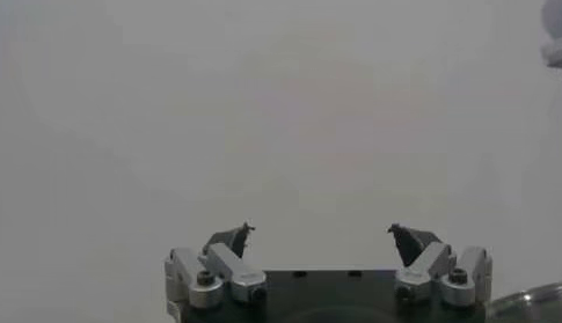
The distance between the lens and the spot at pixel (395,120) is 633 millimeters.
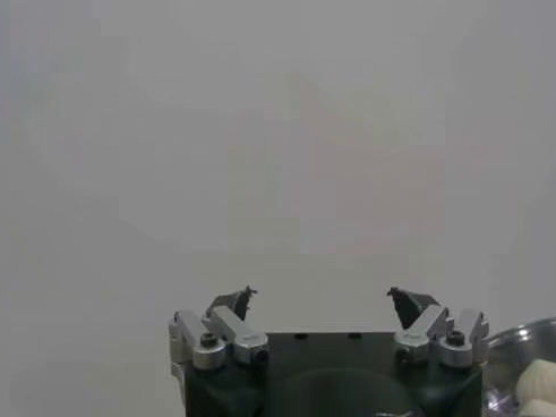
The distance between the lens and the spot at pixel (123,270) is 644 millimeters.
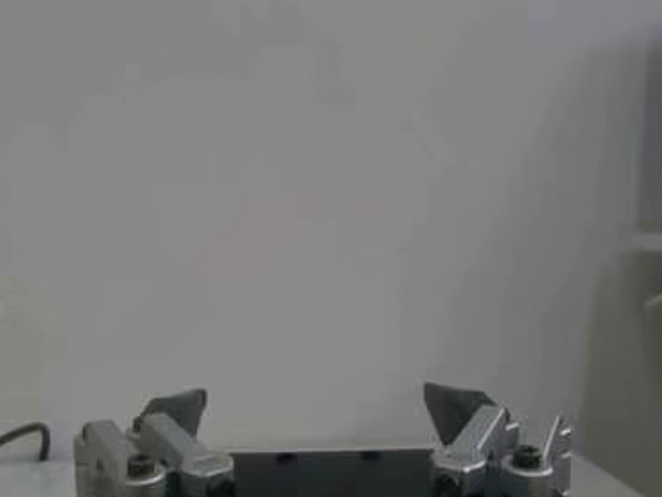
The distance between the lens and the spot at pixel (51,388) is 524 millimeters.
